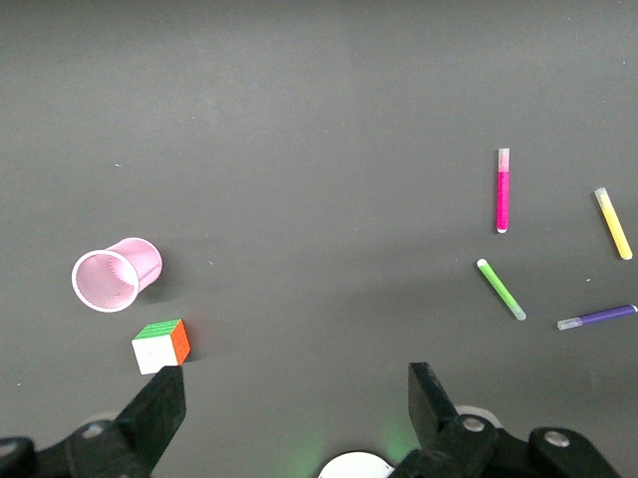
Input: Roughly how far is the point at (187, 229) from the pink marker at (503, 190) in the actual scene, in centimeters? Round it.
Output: My estimate is 50 centimeters.
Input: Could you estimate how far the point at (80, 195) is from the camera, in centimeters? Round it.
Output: 59 centimeters, roughly.
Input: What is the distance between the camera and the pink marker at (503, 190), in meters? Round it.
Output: The pink marker at (503, 190) sits about 0.60 meters away.
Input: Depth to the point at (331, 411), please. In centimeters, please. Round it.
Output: It's 69 centimeters away.
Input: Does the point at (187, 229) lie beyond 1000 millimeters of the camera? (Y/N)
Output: N
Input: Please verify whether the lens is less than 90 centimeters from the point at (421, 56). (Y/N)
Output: Y
